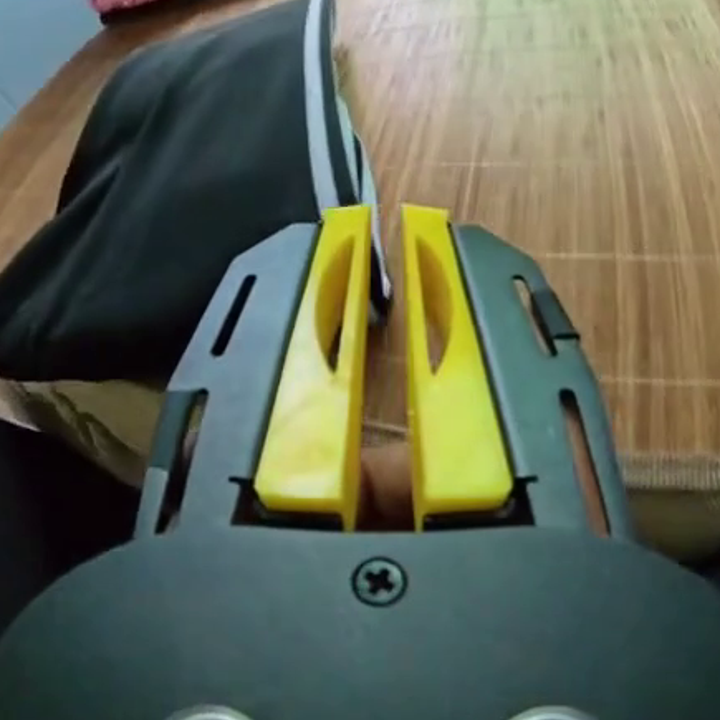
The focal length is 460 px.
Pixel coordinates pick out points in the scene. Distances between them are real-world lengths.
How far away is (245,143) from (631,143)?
29.3 centimetres

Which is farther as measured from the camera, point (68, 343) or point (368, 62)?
point (368, 62)

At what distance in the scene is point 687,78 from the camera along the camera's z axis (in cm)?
27.3

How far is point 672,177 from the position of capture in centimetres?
25.5

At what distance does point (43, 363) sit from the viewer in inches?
13.60

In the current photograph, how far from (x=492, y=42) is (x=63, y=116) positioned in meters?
0.784

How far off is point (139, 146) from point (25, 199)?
397 millimetres

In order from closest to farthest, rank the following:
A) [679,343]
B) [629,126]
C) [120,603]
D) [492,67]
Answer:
[120,603]
[679,343]
[629,126]
[492,67]

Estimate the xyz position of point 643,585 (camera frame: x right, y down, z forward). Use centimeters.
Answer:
(3.4, 3.0, 4.9)

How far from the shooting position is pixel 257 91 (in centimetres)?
33.5

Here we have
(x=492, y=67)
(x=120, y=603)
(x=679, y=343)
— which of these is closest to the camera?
(x=120, y=603)

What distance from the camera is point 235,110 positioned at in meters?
0.336

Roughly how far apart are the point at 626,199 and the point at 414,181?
0.522 feet

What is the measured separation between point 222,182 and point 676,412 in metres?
0.324

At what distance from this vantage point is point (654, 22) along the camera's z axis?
1.005 feet

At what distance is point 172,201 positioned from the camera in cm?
32.6

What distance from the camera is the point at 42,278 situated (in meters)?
0.366

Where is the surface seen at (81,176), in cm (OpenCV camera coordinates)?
(-29.5, -17.3, 40.9)

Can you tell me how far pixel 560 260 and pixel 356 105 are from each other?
26.3 centimetres

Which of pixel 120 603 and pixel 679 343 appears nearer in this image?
pixel 120 603

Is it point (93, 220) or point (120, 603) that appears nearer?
point (120, 603)

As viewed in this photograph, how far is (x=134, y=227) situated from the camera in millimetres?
336

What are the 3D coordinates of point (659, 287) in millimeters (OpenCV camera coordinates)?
(177, -34, 237)
